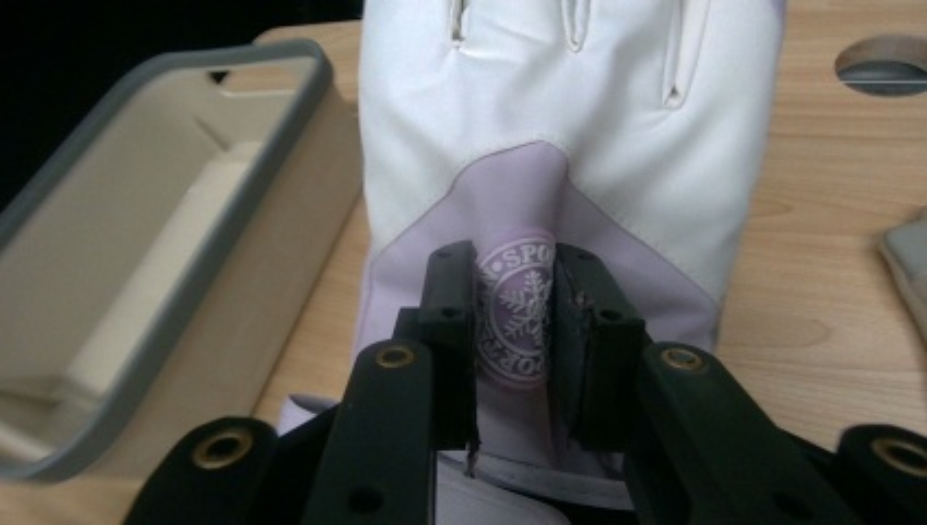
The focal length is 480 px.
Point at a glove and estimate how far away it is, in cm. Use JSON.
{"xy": [565, 117], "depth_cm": 10.4}
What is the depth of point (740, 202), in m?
0.12
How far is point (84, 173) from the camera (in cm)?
33.2
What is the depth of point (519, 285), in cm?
9.4
